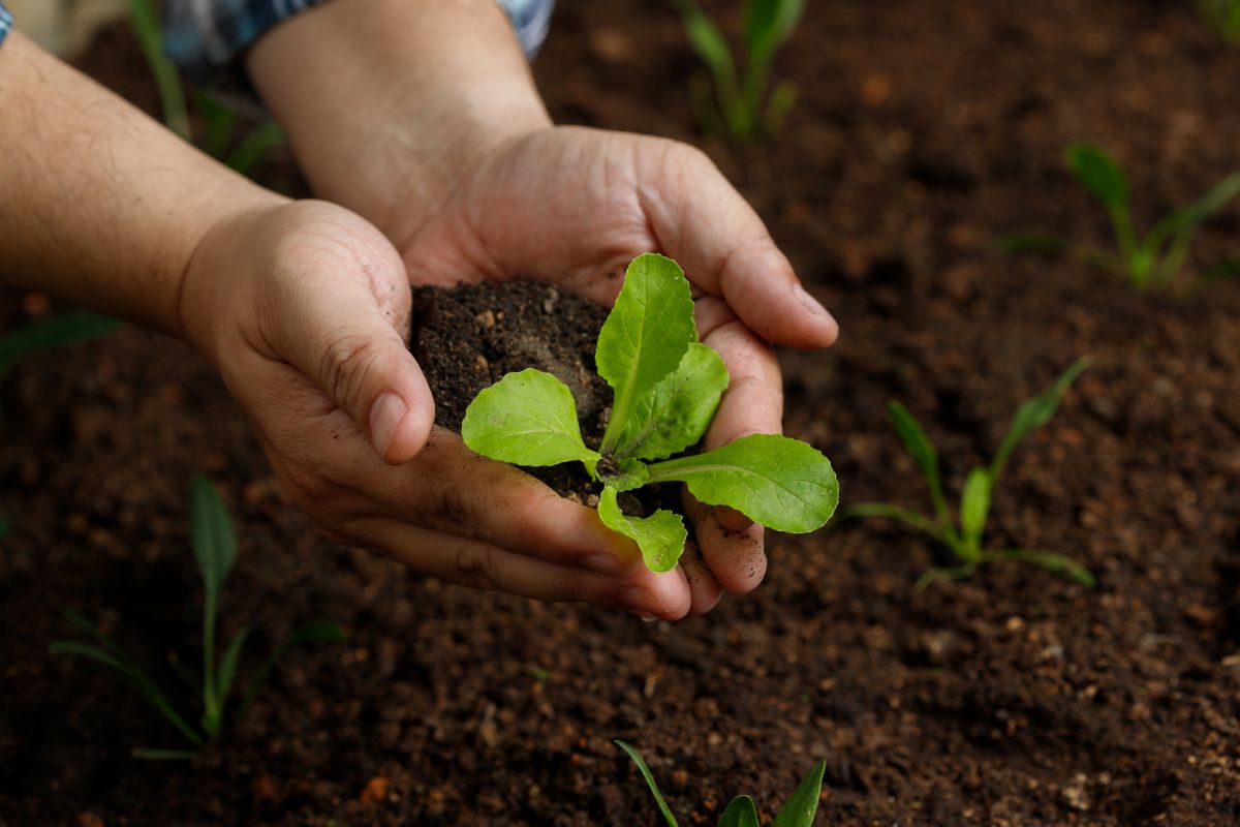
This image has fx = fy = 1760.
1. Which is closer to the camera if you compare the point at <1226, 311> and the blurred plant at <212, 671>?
blurred plant at <212, 671>
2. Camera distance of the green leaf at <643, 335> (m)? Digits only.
0.467
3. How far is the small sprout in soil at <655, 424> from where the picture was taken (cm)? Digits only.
48.5
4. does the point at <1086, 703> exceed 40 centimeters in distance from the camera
yep
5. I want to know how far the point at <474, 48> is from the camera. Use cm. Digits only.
59.4
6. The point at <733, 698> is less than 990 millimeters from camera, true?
yep
